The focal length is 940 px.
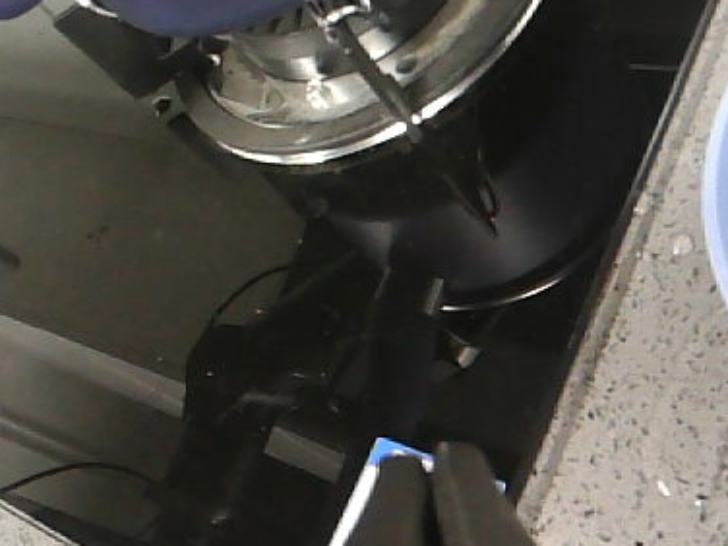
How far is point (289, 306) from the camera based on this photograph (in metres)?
0.334

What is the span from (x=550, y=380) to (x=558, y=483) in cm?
2.9

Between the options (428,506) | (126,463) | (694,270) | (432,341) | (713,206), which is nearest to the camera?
(428,506)

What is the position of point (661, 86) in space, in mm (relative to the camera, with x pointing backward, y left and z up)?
(-298, -95, 60)

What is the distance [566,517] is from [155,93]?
27.9cm

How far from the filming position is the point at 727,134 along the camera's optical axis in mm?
198

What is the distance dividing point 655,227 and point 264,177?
0.527 feet

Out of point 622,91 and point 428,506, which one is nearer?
point 428,506

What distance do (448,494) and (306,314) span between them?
231 millimetres

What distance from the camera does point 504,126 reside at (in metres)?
0.323

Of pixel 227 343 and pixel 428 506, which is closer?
pixel 428 506

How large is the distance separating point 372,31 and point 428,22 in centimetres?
2.1

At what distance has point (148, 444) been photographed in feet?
1.106

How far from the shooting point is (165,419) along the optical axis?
1.110 feet

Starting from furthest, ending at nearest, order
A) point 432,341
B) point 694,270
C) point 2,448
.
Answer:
point 2,448, point 432,341, point 694,270

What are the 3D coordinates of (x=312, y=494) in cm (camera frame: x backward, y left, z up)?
(-29.2, 1.5, -6.7)

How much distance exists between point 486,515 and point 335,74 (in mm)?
283

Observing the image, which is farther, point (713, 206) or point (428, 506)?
point (713, 206)

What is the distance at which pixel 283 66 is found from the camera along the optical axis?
0.366 metres

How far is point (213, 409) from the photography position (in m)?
0.329

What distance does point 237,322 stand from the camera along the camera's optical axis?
344 millimetres

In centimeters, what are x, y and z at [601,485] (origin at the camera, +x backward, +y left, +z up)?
(-24.9, -6.3, -5.6)

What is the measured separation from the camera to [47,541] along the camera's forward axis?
340 mm
